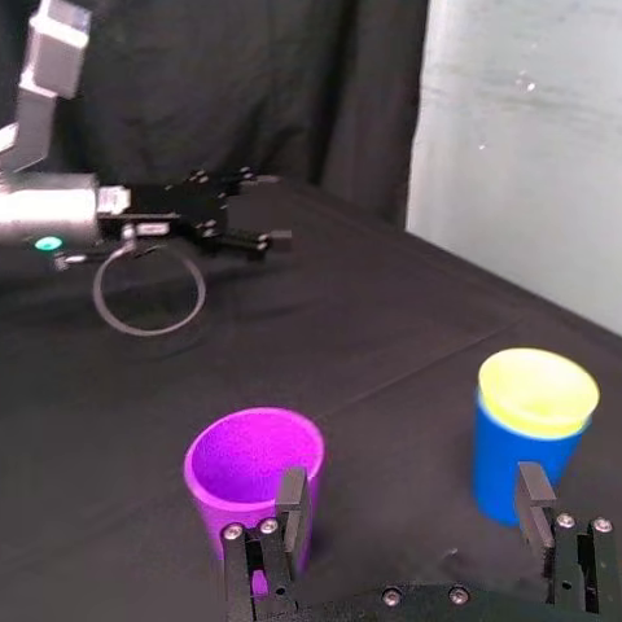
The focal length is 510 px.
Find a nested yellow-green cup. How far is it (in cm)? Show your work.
Position in the image: (539, 393)
Edges: (489, 518), (551, 353)
Span in pixels = √((551 − 489)² + (518 − 353)²) = 176 px
True span ≈ 10.8 cm
Distance = focal length × true span ÷ span in pixels = 510 × 10.8 ÷ 176 = 31.3 cm
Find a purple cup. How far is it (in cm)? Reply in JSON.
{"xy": [252, 471], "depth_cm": 28.1}
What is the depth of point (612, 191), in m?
0.739
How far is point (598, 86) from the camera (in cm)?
71.6
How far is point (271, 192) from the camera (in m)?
0.839
